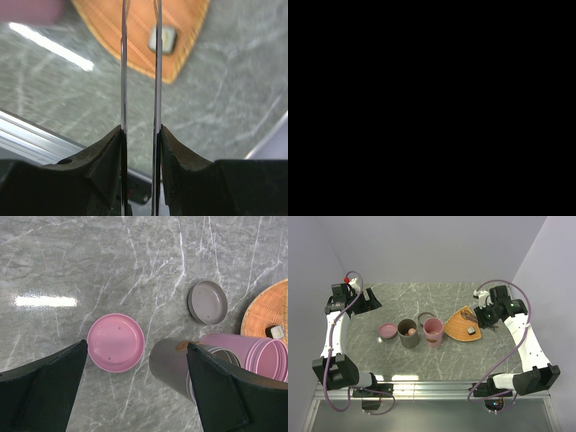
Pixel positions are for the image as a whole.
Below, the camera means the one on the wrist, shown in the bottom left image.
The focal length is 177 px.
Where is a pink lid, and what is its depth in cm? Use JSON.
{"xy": [115, 342], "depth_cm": 35.5}
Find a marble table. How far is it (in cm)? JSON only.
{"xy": [67, 261], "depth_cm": 32.1}
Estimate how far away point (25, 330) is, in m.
0.30
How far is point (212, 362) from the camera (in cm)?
9.8
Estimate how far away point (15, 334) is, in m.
0.30
